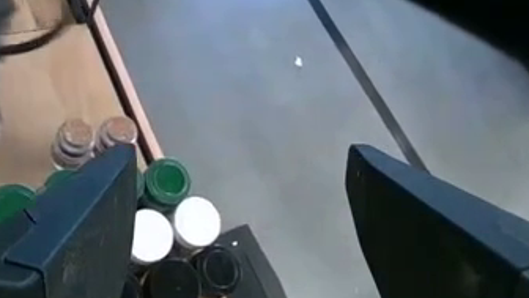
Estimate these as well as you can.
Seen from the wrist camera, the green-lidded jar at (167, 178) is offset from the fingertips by 0.038 m left.
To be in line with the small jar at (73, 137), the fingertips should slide 0.134 m left.
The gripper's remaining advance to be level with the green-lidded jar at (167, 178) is 0.313 m.
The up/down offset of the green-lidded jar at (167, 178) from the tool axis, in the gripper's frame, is 0.197 m down.
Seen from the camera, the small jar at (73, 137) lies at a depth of 0.507 m.
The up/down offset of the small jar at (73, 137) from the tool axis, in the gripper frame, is 0.178 m down.
